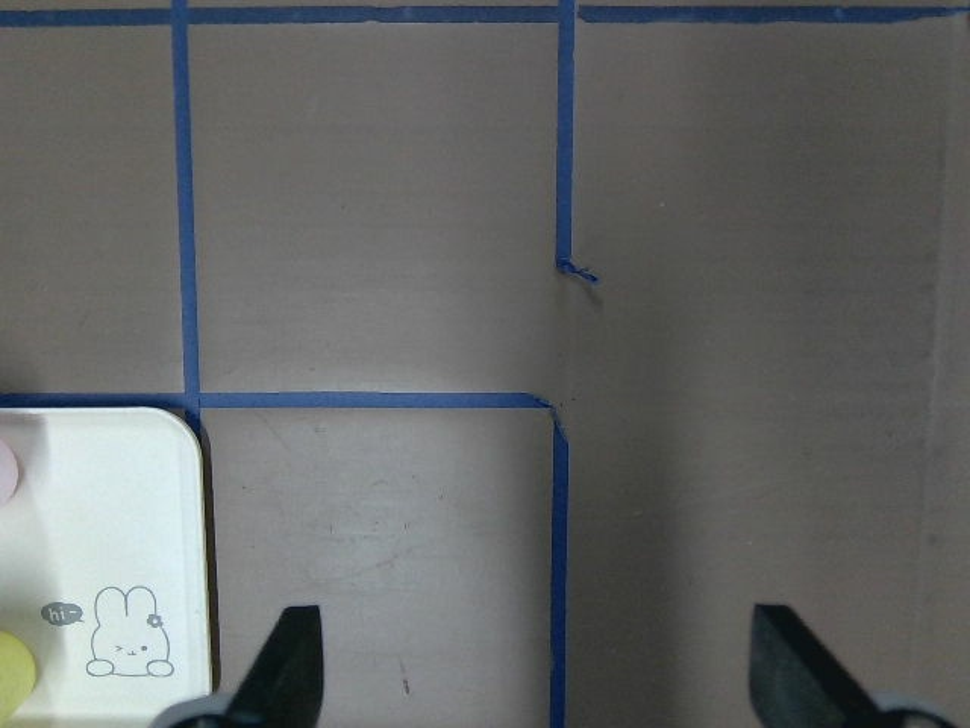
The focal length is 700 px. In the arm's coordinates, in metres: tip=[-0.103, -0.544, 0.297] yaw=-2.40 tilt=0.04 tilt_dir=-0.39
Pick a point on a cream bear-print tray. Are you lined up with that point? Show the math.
Cream bear-print tray: at (102, 524)
Where the gripper would land: (516, 422)
Error right in the image: about -0.274 m
Error up in the image: about -0.065 m
Image right, in the arm's axes = (cos(yaw), sin(yaw)) = (cos(-2.40), sin(-2.40)) = (-0.737, -0.675)
Image up, in the arm's axes = (-sin(yaw), cos(yaw)) = (0.675, -0.737)
Move = error right * image right + error up * image up = -0.274 * (-0.737, -0.675) + (-0.065) * (0.675, -0.737) = (0.158, 0.233) m
New position = tip + move = (-0.103, -0.544) + (0.158, 0.233) = (0.055, -0.311) m
Length of the move = sqrt(0.158^2 + 0.233^2) = 0.282 m
Lined up (within 0.02 m)? 0.282 >= 0.02, so no
